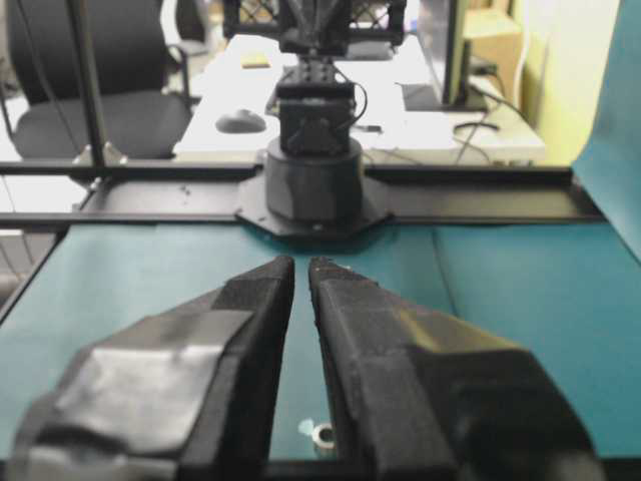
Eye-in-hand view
I'd like the distance from the camera to the spot at pixel (x=162, y=47).

About 68.9 inches.

I'd like the distance from the camera to the spot at pixel (x=196, y=225).

About 27.1 inches.

I'd like the distance from the camera to the spot at pixel (x=166, y=116).

About 64.7 inches.

I'd like the distance from the camera to the spot at pixel (x=607, y=420).

About 17.3 inches.

I'd like the distance from the camera to the spot at pixel (x=630, y=319).

About 21.1 inches.

I'd like the distance from the camera to the spot at pixel (x=446, y=199).

About 28.7 inches.

Is the spot at pixel (x=592, y=187) more than 60 inches from where the picture was taken?

Nope.

The spot at pixel (x=162, y=47) is how far from the spot at pixel (x=446, y=199)?

About 49.7 inches.

